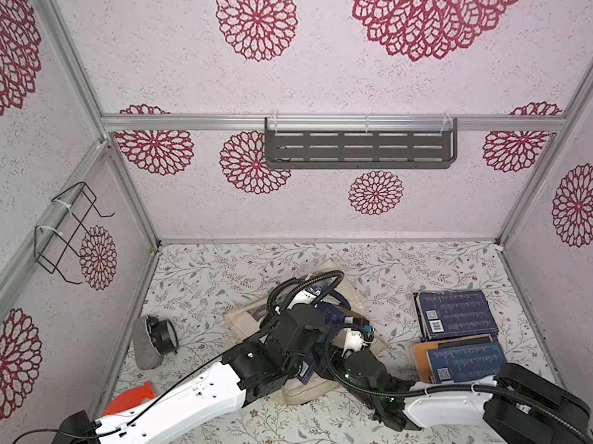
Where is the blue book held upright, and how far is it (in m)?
(439, 314), 0.992 m
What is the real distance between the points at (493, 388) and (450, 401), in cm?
7.2
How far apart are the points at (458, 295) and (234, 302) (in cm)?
63.5
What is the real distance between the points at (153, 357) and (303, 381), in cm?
40.1
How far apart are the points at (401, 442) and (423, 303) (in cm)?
36.5
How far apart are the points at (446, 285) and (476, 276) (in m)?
0.10
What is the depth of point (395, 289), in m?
1.11
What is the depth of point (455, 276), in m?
1.15
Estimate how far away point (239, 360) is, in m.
0.55
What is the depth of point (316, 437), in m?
0.84
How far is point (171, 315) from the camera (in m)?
1.05
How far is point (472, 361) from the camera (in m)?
0.89
